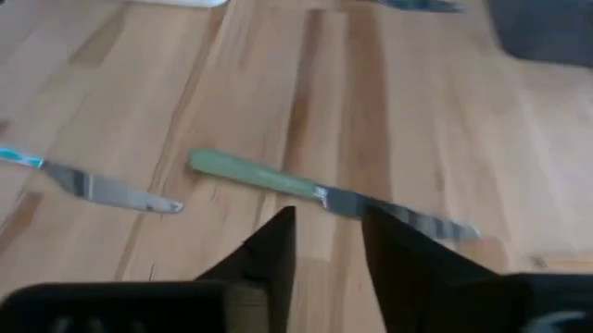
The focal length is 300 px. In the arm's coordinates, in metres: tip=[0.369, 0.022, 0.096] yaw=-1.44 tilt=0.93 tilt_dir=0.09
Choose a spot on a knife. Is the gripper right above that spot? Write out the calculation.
Knife: pixel (319, 195)
Spot straight below the gripper: (308, 280)
Offset right in the image ≈ 0.008 m
Offset up in the image ≈ 0.059 m
Image right, in the arm's axes = (cos(yaw), sin(yaw)) = (cos(-1.44), sin(-1.44)) = (0.130, -0.991)
Image up, in the arm's axes = (-sin(yaw), cos(yaw)) = (0.991, 0.130)
Move = offset right · image right + offset up · image up = 0.008 · (0.130, -0.991) + 0.059 · (0.991, 0.130) = (0.060, 0.000) m
Goal = tip + move = (0.369, 0.022) + (0.060, 0.000) = (0.429, 0.022) m
Length of the move = √(0.060² + 0.000²) = 0.060 m
Lined up (within 0.02 m)? 0.060 ≥ 0.02, so no
